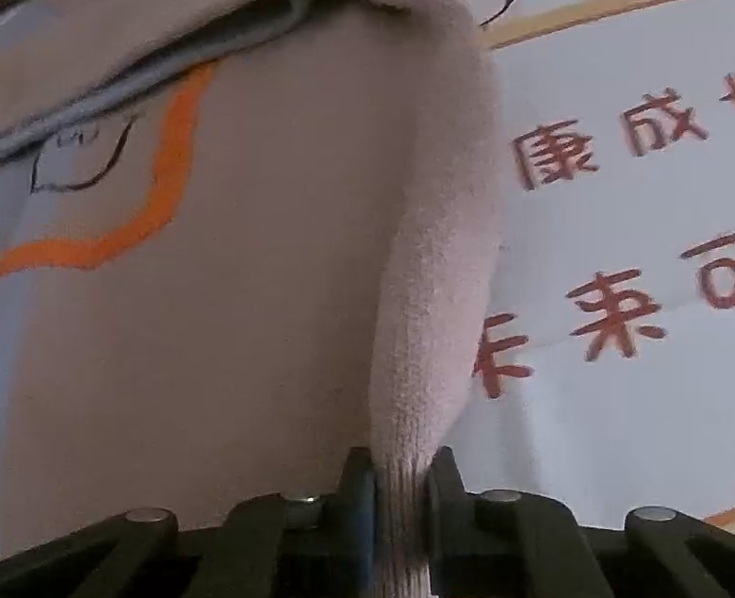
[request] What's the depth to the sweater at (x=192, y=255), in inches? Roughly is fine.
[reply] 9 inches or so.
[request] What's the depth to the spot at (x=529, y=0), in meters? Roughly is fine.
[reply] Depth: 0.27 meters.
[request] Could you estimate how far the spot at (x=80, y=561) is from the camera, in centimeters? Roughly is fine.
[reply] Close to 8 centimeters.
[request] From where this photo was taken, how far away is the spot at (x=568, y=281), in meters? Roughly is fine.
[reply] I'd say 0.19 meters.
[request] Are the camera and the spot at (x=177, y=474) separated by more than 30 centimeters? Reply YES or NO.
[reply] NO
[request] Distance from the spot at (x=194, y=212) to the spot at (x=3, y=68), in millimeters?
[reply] The distance is about 228 millimeters.
